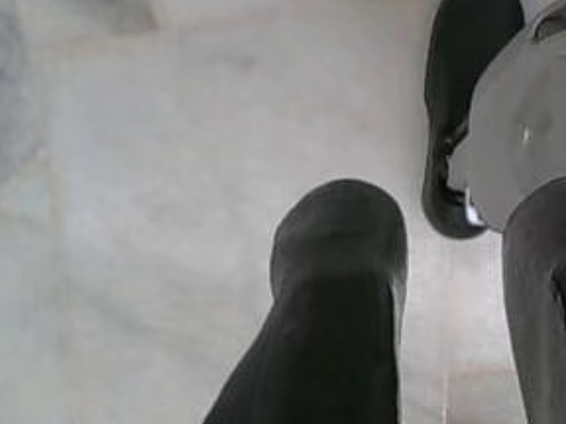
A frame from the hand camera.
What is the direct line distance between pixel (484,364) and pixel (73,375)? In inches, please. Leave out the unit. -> 13.6
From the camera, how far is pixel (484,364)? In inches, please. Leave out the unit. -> 24.9
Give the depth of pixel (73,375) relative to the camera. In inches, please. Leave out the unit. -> 27.4
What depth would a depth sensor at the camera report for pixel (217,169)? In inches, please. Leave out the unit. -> 24.7
